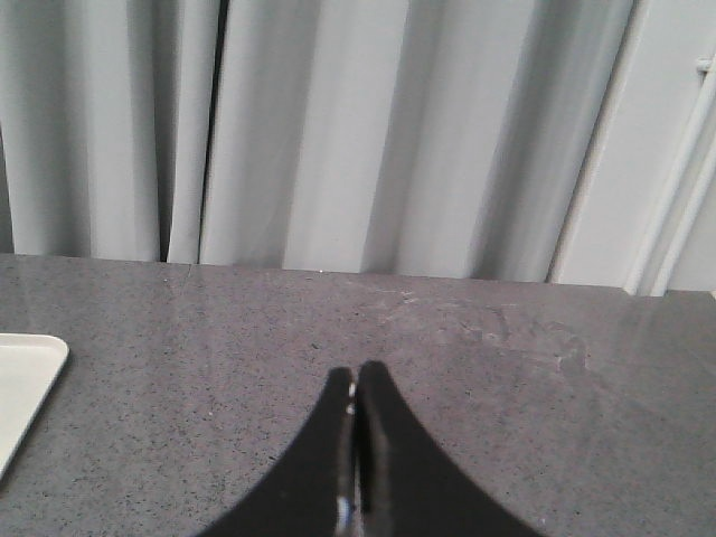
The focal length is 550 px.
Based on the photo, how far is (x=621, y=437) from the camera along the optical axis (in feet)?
1.854

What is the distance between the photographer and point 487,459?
1.693 feet

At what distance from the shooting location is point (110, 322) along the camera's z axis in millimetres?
632

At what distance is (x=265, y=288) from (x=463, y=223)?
0.305 metres

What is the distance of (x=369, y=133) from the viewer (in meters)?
0.735

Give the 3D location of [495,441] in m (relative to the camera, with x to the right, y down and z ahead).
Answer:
(0.136, 0.180, 0.539)

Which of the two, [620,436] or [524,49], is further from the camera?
[524,49]

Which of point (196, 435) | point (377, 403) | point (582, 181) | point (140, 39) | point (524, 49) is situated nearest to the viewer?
point (377, 403)

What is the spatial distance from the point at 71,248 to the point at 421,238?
505 mm

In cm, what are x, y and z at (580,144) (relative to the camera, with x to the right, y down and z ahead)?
(32.2, -15.8, 79.2)

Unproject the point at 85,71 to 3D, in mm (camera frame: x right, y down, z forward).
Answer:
(-323, -222, 669)

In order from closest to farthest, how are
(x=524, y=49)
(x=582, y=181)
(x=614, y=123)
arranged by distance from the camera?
(x=524, y=49), (x=614, y=123), (x=582, y=181)

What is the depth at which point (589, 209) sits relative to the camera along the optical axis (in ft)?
2.724

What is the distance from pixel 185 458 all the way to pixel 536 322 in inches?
19.23

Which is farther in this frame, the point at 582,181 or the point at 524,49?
the point at 582,181

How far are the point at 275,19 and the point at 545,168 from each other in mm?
428

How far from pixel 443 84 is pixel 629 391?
44.7 centimetres

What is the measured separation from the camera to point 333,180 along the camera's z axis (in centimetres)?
77.6

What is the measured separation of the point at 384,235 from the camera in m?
0.825

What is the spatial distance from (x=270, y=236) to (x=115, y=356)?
0.296 metres

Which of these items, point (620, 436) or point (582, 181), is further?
point (582, 181)

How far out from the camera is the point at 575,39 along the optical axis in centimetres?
73.4

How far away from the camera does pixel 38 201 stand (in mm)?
727
